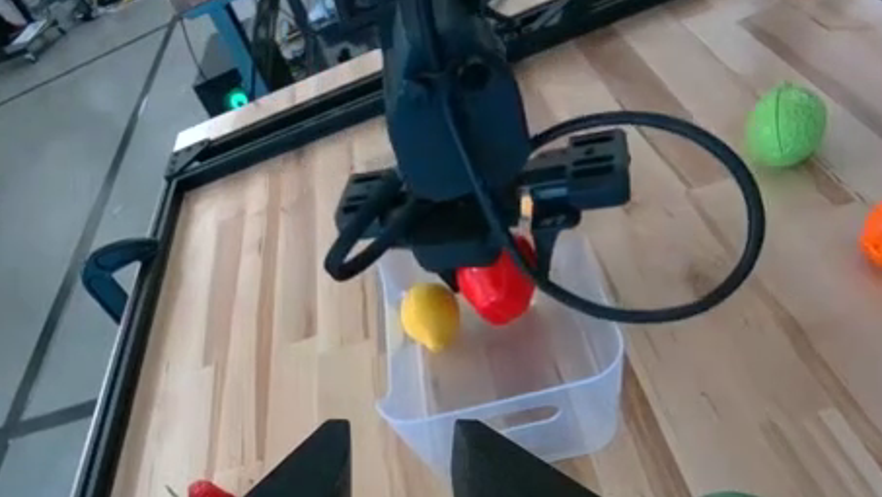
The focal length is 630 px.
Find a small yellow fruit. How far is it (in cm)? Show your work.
Position in the image: (431, 305)
Edges: (402, 317), (458, 317)
Size in pixels = 458 - 402 = 56 px
Actual size ~ 4.3 cm
Distance from the camera = focal length * actual size / size in pixels = 630 * 4.3 / 56 = 48.4 cm
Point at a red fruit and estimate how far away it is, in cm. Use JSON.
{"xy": [495, 287], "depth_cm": 41.9}
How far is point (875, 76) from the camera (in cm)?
49.2
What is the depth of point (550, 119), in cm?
62.9
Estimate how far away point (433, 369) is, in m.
0.481
